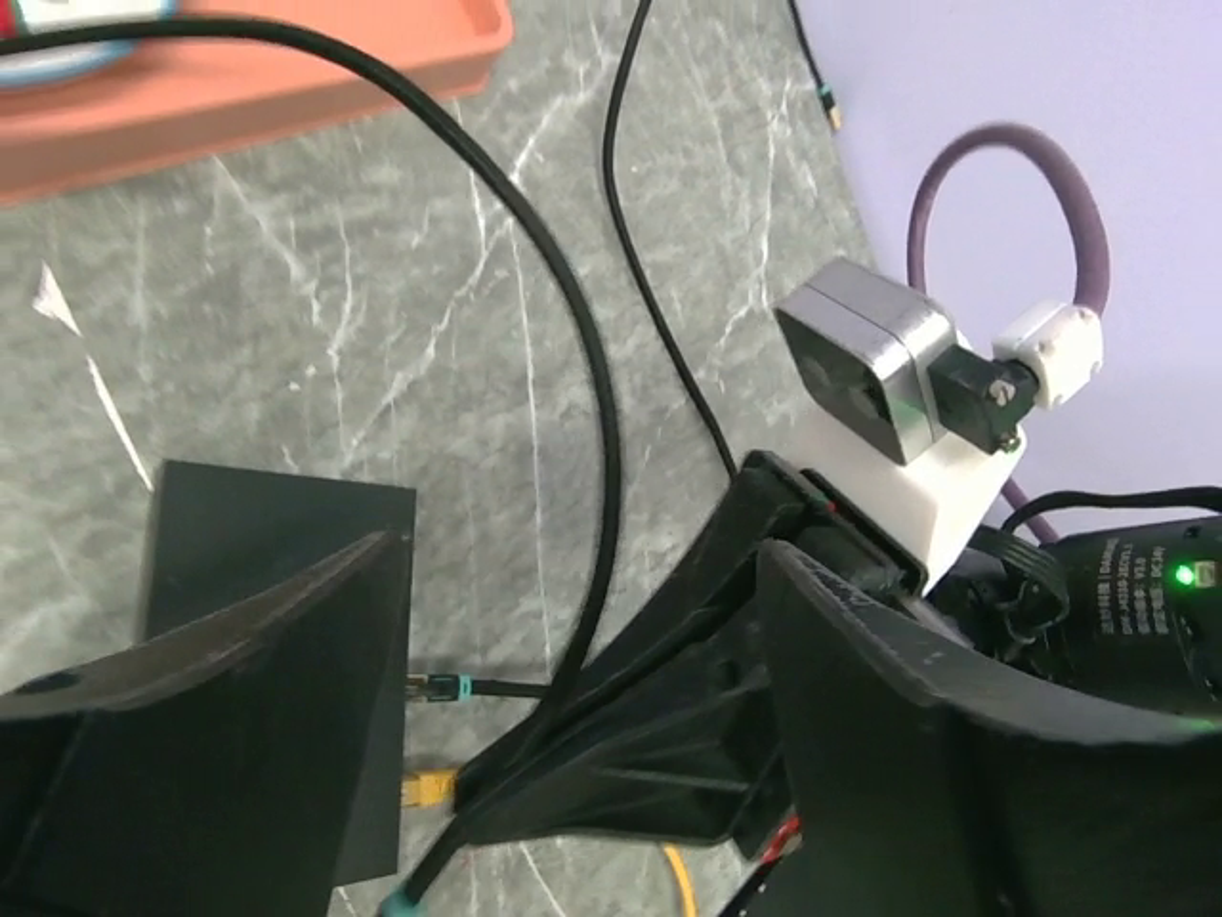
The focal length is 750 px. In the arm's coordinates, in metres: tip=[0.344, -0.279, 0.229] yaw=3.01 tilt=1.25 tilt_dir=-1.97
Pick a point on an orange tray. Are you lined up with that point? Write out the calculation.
Orange tray: pixel (176, 104)
Going straight down, the gripper lands at: (273, 610)
Offset right in the image ≈ -0.073 m
Offset up in the image ≈ 0.182 m
Image right, in the arm's axes = (cos(yaw), sin(yaw)) = (cos(3.01), sin(3.01)) = (-0.991, 0.131)
Image up, in the arm's axes = (-sin(yaw), cos(yaw)) = (-0.131, -0.991)
Move = offset right × image right + offset up × image up = -0.073 × (-0.991, 0.131) + 0.182 × (-0.131, -0.991) = (0.049, -0.190) m
Target = tip + move = (0.344, -0.279) + (0.049, -0.190) = (0.393, -0.469) m
Distance to move = √(0.049² + (-0.190)²) = 0.196 m
Lined up (within 0.02 m)? 0.196 ≥ 0.02, so no
